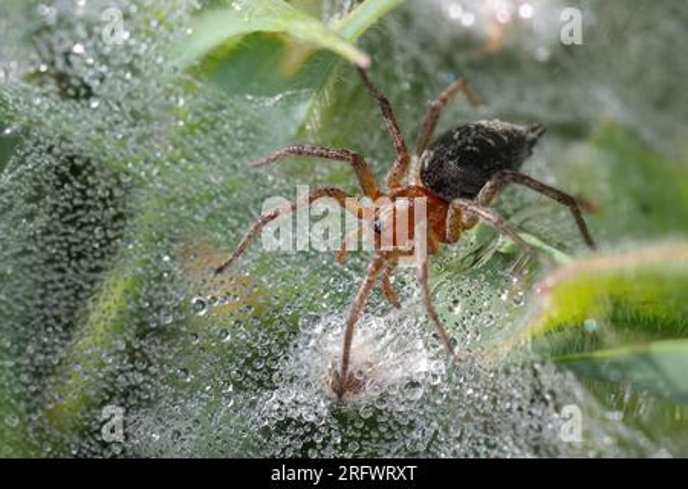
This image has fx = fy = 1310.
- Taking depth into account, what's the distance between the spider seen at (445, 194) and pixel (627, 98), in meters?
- Roughly 0.019 m.
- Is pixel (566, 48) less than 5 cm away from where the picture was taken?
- Nope.
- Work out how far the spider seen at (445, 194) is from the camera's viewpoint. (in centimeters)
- Roughly 7.5 cm.
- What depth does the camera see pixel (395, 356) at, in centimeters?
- Roughly 6.3 cm.
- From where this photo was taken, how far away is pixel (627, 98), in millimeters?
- Roughly 87 mm.
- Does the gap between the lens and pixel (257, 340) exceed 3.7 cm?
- Yep.
